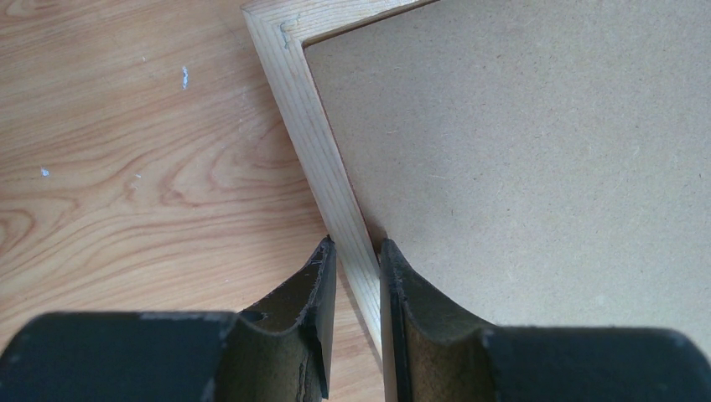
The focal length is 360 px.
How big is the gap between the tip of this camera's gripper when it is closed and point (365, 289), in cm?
2.6

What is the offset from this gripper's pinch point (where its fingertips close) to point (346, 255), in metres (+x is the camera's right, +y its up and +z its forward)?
(-0.005, -0.004, 0.006)

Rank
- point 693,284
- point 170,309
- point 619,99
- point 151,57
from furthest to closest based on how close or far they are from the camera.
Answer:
point 693,284 > point 170,309 > point 619,99 > point 151,57

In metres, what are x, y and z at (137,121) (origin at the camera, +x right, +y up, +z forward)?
(-0.080, 0.030, 0.128)

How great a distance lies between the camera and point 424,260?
164 mm

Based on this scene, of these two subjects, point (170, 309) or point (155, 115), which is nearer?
point (155, 115)

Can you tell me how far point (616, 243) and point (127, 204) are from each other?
0.22 metres

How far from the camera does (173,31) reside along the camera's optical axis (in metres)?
0.12

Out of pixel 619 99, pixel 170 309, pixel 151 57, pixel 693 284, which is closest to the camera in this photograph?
pixel 151 57

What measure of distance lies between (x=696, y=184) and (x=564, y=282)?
7.2 cm

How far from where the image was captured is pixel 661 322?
0.20m

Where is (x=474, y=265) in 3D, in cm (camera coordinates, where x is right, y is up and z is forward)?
(5.2, -2.8, 16.7)

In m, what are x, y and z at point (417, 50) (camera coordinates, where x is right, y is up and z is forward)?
(0.019, 0.054, 0.126)

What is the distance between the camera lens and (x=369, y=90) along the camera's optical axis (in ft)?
0.43

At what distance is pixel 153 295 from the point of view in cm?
16.0

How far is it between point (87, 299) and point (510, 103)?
19.5 centimetres

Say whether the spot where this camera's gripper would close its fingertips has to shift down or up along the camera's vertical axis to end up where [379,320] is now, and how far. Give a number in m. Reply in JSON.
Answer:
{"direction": "down", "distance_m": 0.038}

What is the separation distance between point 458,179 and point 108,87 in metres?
0.13

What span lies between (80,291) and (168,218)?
55mm

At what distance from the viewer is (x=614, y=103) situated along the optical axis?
14.1 cm

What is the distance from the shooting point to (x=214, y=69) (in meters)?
0.12

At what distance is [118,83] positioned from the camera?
0.12m

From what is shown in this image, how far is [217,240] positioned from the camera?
15.2cm

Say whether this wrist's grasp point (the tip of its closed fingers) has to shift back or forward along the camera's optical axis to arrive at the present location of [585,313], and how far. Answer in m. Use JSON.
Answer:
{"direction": "forward", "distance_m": 0.039}

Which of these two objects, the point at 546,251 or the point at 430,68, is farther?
the point at 546,251

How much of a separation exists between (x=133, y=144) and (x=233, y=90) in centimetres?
4.2

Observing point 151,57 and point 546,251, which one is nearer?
point 151,57
